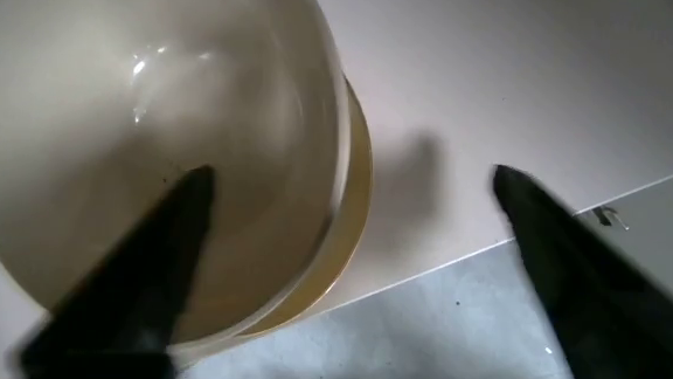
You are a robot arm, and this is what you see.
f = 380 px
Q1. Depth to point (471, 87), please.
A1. Roughly 6.9 in.

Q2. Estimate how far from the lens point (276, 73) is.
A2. Roughly 6.9 in.

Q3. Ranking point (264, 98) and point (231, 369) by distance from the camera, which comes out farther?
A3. Point (231, 369) is farther.

